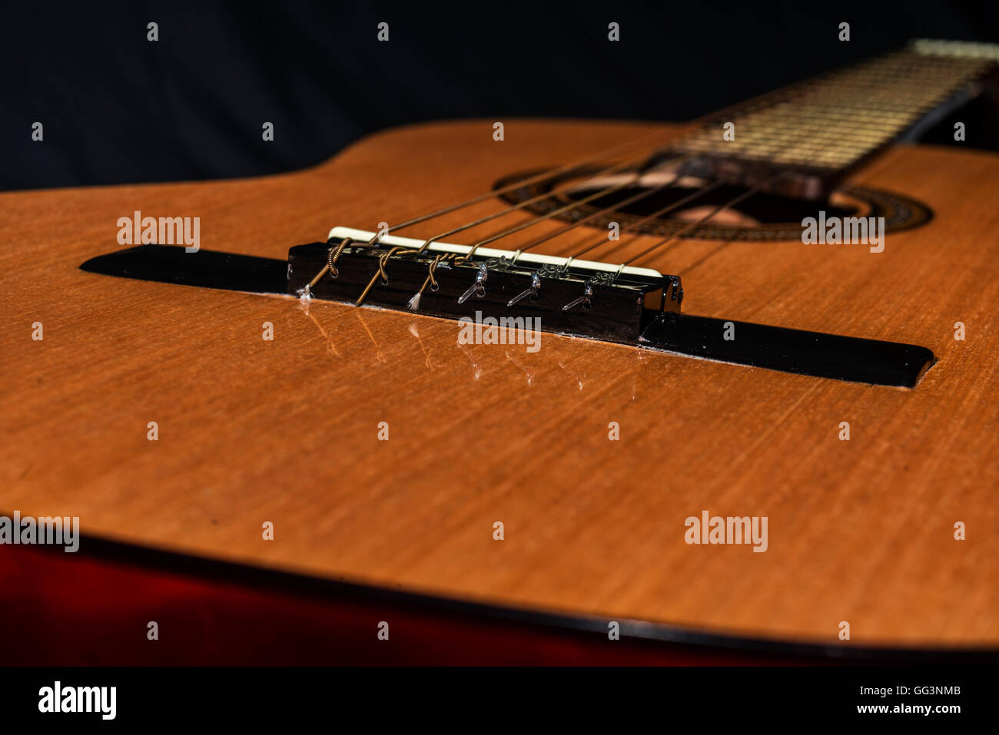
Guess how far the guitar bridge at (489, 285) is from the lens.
34.7 centimeters
